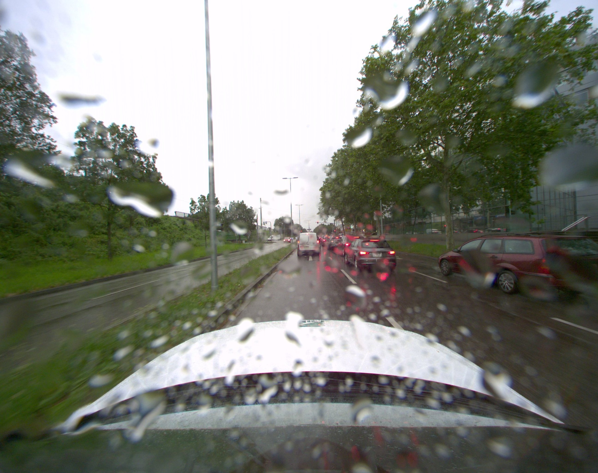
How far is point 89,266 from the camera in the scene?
43.8ft

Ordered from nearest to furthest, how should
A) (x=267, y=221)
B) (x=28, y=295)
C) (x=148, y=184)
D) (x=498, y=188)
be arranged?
(x=28, y=295) → (x=498, y=188) → (x=148, y=184) → (x=267, y=221)

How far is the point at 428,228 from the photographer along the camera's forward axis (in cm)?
5406

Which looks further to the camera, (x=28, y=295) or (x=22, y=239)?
(x=22, y=239)

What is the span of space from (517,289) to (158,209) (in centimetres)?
1956

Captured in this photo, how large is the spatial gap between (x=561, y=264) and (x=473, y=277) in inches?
94.2

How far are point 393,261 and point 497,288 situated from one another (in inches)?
140

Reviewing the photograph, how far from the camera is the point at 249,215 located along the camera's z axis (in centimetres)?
4373

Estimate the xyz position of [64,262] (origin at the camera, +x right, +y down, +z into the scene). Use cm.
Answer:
(-1554, 173, 1454)

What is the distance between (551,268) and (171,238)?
111ft

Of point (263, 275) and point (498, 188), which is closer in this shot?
point (263, 275)

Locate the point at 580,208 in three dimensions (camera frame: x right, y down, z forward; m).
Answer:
(38.84, -3.71, 31.37)

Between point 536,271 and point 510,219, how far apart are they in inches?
821

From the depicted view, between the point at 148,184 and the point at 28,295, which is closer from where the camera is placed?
the point at 28,295

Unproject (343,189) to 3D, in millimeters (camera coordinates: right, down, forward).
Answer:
(5277, -5851, 29044)

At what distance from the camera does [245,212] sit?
4309 cm

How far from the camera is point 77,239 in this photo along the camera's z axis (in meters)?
18.2

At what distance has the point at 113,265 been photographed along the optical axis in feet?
42.6

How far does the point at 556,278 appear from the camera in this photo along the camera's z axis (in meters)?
4.56

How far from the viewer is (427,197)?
41.7 m

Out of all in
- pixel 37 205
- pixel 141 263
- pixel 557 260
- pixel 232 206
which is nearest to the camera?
pixel 557 260

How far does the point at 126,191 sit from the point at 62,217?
12.9 meters

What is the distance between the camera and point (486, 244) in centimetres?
641
